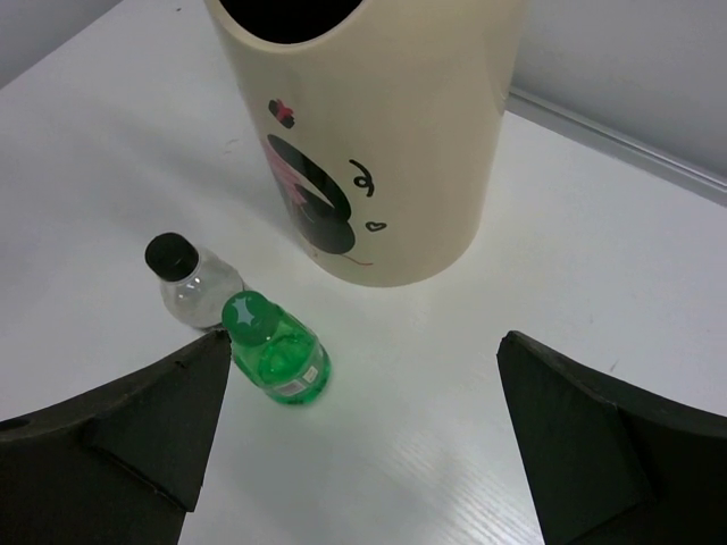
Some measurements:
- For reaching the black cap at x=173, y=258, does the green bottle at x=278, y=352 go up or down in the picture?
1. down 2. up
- 2
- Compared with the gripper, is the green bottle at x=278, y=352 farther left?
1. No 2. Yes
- 2
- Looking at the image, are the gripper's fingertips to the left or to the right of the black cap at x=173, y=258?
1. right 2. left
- 1
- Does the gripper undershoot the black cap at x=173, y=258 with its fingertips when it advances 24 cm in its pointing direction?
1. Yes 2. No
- 2
